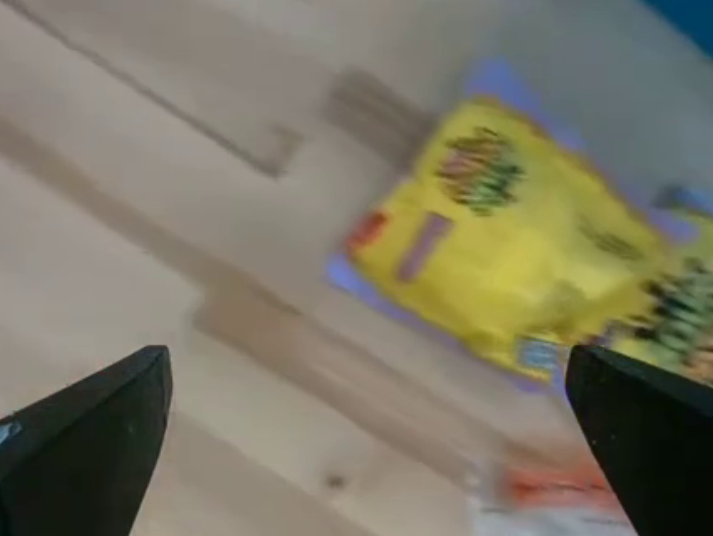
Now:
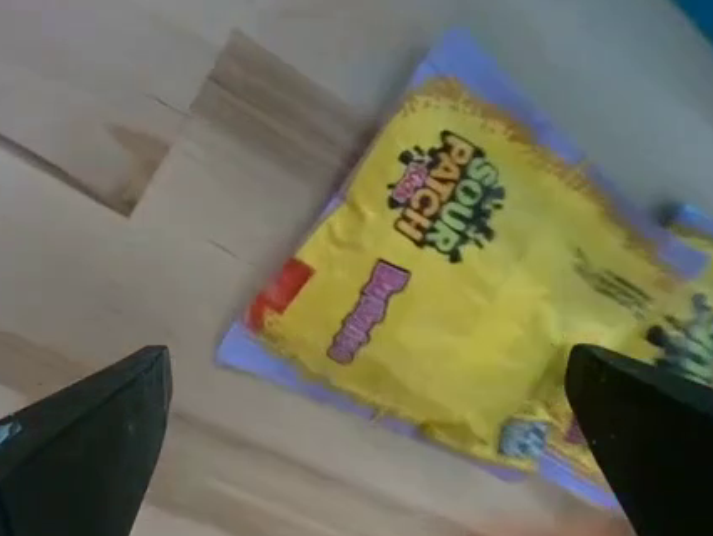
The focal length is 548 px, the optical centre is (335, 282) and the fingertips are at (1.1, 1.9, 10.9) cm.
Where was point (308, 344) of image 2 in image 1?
[383, 268]
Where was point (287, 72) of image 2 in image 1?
[380, 89]
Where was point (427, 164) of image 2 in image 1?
[467, 149]
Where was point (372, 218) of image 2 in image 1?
[427, 184]
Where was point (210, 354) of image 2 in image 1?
[320, 272]
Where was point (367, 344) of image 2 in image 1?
[423, 270]
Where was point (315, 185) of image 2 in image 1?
[394, 162]
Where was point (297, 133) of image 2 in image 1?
[386, 129]
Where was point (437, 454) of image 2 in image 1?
[473, 362]
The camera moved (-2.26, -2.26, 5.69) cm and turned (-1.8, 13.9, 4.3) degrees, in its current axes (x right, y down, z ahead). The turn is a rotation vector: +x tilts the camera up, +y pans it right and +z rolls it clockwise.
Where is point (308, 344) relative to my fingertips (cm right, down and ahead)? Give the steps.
Same point in image 1: (383, 268)
Lens distortion: small
With the camera's turn undone = (383, 268) rotated by (1.8, -13.9, -4.3) degrees = (247, 252)
Parallax in y = 252 - 344 = -92 px
Pixels from centre = 252 - 282 = -30 px
Depth = (focal length · move down - pixels from centre · move ahead) / parallax = (548 · (-2.26) - (-30) · 5.69) / (-92) = (-1238.48 - (-170.7)) / (-92) = -1067.78 / (-92) = 11.6 cm
Right of the camera = (x - centre x) · depth / focal length = (308 - 335) · 11.6 / 548 = -0.6 cm
Down from the camera = (y - centre y) · depth / focal length = (344 - 282) · 11.6 / 548 = 1.3 cm
Offset = (right, down, depth) - fingertips = (-0.6, 1.3, 11.6) - (1.1, 1.9, 10.9) = (-1.7, -0.6, 0.7) cm
Between the fingers? maybe
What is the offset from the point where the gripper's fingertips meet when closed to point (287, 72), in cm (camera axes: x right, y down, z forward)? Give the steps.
Same point in image 1: (380, 89)
Lens distortion: small
With the camera's turn undone = (380, 89) rotated by (1.8, -13.9, -4.3) degrees = (230, 69)
Parallax in x = 230 - 287 = -57 px
Pixels from centre = 230 - 335 = -105 px
Depth = (focal length · move right - pixels from centre · move ahead) / parallax = (548 · (-2.26) - (-105) · 5.69) / (-57) = (-1238.48 - (-597.45)) / (-57) = -641.03 / (-57) = 11.2 cm
Right of the camera = (x - centre x) · depth / focal length = (287 - 335) · 11.2 / 548 = -1.0 cm
Down from the camera = (y - centre y) · depth / focal length = (72 - 282) · 11.2 / 548 = -4.3 cm
Offset = (right, down, depth) - fingertips = (-1.0, -4.3, 11.2) - (1.1, 1.9, 10.9) = (-2.1, -6.2, 0.3) cm
Between the fingers? no
